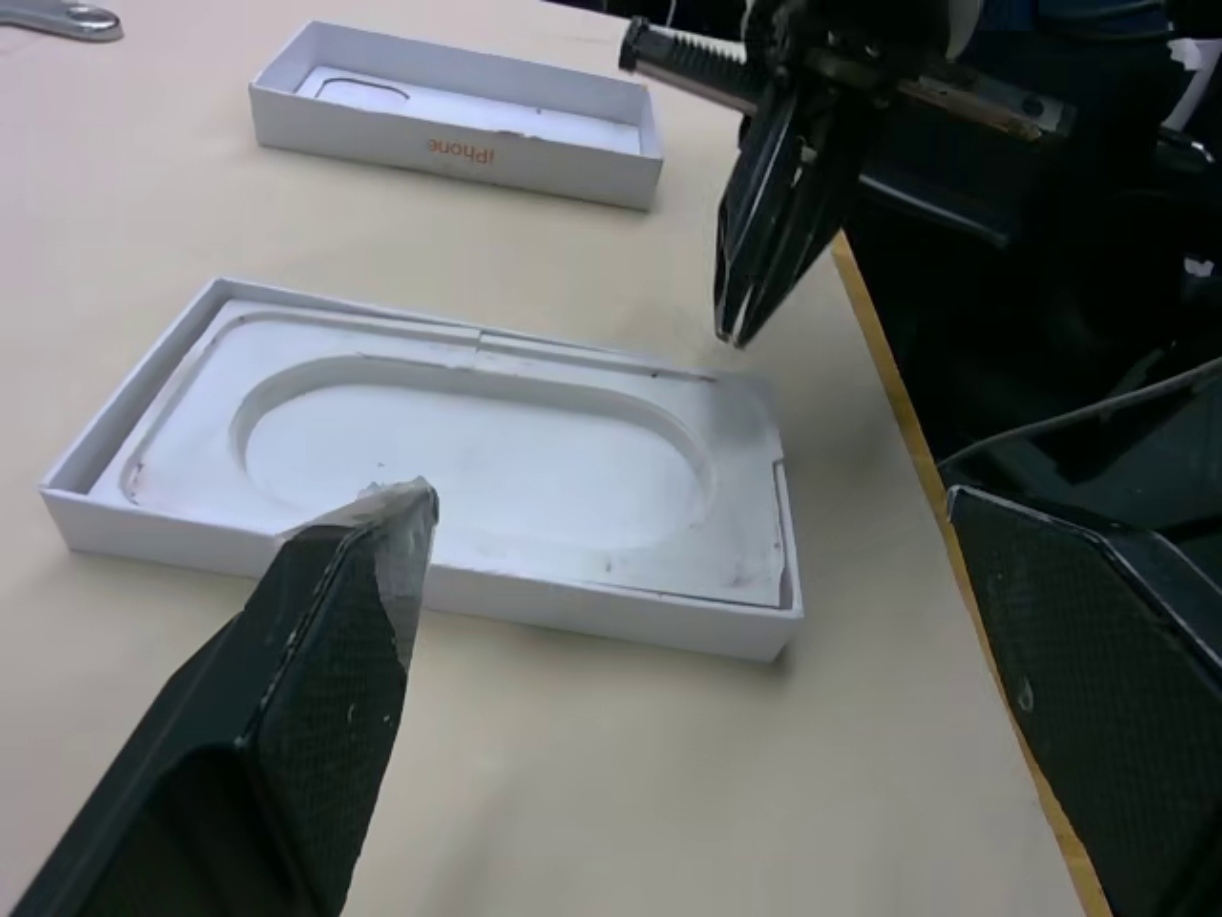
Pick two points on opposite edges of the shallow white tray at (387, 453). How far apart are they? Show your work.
Real size ~ 18.2 cm
Endpoints: (108, 407), (788, 521)
Size in pixels = sqrt((788 - 108)**2 + (521 - 407)**2) = 689 px
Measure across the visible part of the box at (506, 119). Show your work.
Real size ~ 18.8 cm
Endpoints: (256, 78), (659, 145)
Size in pixels = sqrt((659 - 256)**2 + (145 - 78)**2) = 409 px
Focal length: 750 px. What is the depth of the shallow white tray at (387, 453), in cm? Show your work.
Depth = focal length * real size / size in pixels = 750 * 18.2 / 689 = 19.8 cm
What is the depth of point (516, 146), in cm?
32.8
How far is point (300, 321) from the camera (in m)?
0.232
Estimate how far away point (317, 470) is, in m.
0.202
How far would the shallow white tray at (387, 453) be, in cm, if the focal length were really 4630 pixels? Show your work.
Depth = focal length * real size / size in pixels = 4630 * 18.2 / 689 = 122.3 cm
